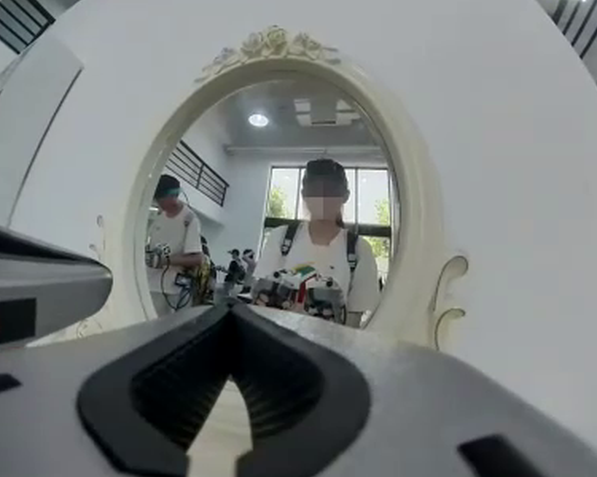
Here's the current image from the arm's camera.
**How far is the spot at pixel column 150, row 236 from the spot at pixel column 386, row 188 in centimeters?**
roughly 43.1 centimetres

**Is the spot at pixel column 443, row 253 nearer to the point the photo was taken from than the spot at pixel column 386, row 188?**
yes

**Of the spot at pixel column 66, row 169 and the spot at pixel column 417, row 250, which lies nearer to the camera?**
the spot at pixel column 417, row 250

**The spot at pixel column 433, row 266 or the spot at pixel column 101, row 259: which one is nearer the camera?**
the spot at pixel column 433, row 266

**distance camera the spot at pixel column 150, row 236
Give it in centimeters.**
roughly 41.5 centimetres

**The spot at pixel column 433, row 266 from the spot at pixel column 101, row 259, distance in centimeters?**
roughly 54.2 centimetres

